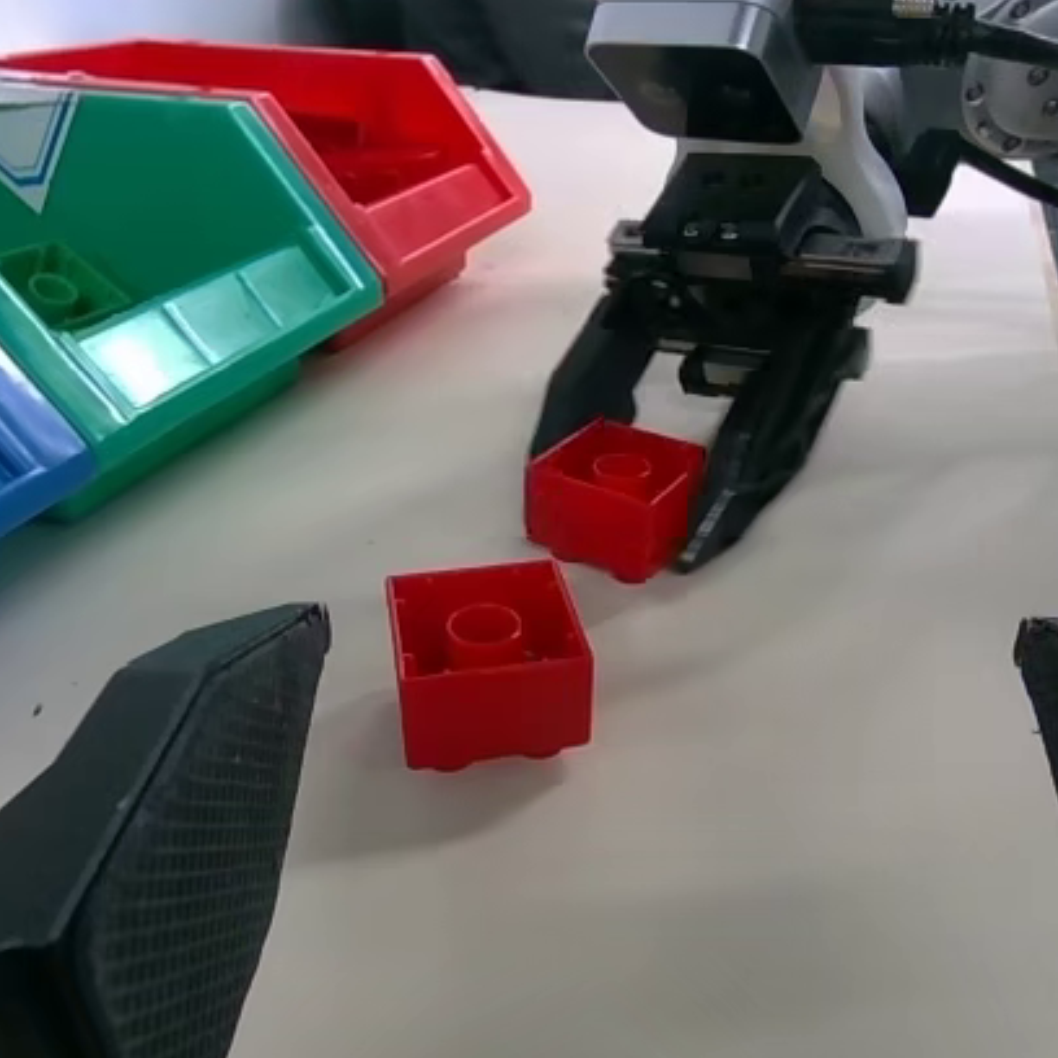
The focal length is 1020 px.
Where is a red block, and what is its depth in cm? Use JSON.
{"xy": [491, 649], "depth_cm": 16.5}
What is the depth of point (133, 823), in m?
0.062
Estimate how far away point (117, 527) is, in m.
0.236
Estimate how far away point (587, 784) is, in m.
0.169
